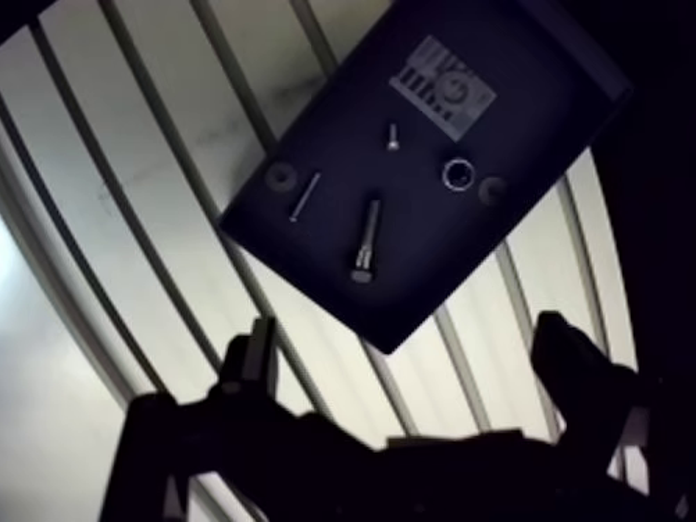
| farther-by pixel [117, 404] vs pixel [607, 78] (centimetres) | 9.9 |
| pixel [557, 57] z-depth (centimetres) | 26.9 |
| pixel [434, 215] distance to camera (centimetres) | 30.4 |
| more distant: pixel [184, 496] or pixel [509, 168] | pixel [509, 168] |
